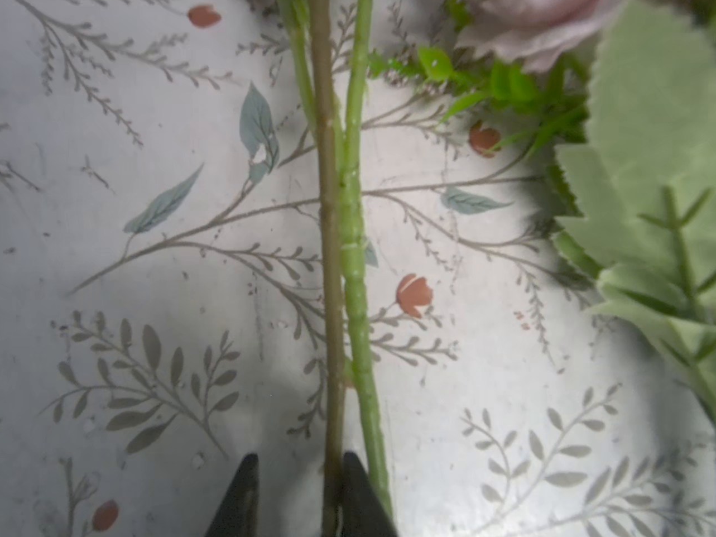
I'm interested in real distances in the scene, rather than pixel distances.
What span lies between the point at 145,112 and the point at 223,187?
0.03m

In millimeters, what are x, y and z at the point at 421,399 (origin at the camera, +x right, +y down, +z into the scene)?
(18, 36, 117)

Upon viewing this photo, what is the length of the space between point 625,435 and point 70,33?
0.21m

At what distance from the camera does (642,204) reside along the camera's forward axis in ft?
0.32

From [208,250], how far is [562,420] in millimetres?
117

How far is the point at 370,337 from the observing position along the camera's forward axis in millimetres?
115

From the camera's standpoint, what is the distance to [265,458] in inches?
4.12

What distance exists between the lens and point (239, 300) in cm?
10.6

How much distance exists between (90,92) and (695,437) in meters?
0.21

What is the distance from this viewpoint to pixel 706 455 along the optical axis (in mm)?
138

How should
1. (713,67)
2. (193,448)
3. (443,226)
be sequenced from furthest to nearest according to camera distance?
(443,226) → (193,448) → (713,67)

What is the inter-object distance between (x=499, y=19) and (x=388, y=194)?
0.05m

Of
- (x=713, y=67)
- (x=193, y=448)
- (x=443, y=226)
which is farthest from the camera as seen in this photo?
(x=443, y=226)

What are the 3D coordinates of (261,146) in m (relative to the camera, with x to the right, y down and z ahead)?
(-0.030, -0.035, 0.112)

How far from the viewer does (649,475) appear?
133mm

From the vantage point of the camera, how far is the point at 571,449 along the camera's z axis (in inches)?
5.01

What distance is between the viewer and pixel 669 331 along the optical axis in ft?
0.36

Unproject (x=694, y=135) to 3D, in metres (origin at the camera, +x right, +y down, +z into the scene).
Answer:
(0.064, -0.024, 0.084)

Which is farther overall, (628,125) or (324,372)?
(324,372)

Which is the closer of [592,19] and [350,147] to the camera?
[592,19]

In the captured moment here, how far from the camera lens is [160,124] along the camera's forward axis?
0.10 meters

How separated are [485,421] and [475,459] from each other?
1.1cm
